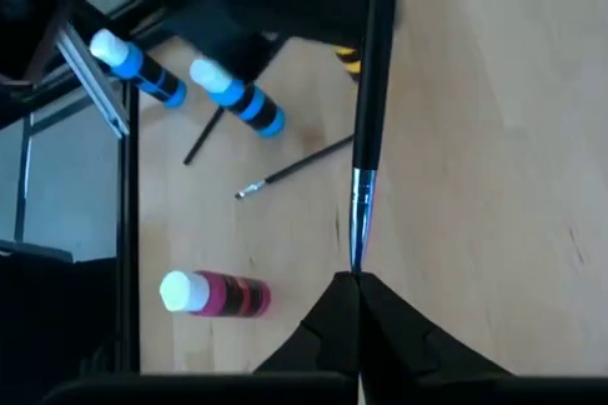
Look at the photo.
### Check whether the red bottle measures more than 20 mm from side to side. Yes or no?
yes

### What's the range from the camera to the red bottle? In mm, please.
287

